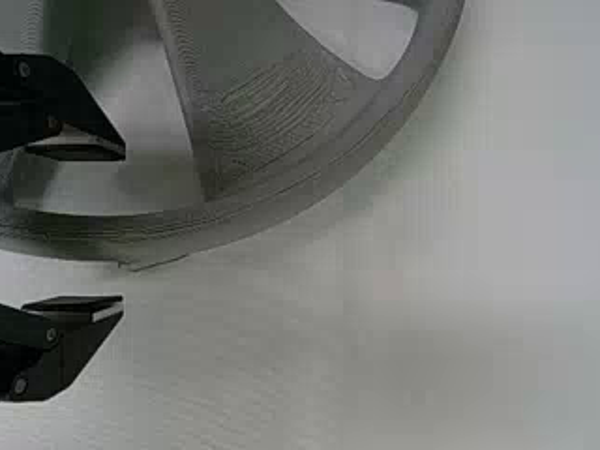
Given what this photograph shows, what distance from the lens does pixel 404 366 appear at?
19.4cm

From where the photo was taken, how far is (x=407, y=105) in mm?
163

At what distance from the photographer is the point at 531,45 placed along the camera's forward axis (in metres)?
0.23

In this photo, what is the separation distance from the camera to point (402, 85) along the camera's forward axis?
16.1cm

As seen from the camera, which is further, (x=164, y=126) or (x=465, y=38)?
(x=465, y=38)

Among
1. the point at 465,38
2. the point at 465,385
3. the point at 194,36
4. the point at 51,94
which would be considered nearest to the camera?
the point at 51,94

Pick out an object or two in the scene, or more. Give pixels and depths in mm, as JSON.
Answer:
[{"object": "wheel", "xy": [297, 177], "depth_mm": 149}]

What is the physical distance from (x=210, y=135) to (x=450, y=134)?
123 mm

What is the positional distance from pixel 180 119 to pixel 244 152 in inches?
1.53

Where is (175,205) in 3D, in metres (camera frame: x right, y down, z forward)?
(-0.057, -0.009, 0.183)

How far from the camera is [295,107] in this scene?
0.18 meters

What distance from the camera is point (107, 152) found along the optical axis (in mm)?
143

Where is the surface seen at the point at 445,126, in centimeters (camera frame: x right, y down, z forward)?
(7.6, -5.1, 21.2)

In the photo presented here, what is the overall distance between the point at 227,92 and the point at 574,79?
192 mm

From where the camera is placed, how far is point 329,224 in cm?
19.7

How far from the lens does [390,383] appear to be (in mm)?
192

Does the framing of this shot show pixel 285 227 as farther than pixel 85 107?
Yes

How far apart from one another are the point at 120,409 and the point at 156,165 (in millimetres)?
109
